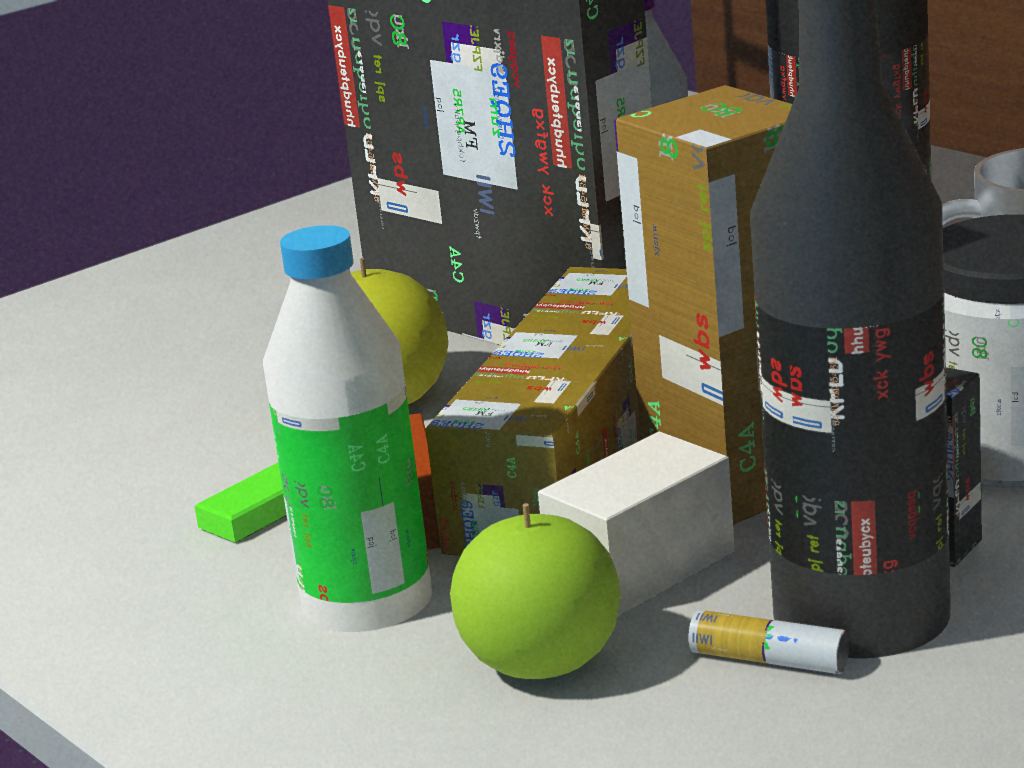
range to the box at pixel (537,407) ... 101.5 cm.
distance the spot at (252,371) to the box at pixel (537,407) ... 29.5 cm.
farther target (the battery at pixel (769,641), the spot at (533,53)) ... The spot at (533,53).
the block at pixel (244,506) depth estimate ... 107.0 cm.
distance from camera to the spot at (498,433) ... 99.5 cm.
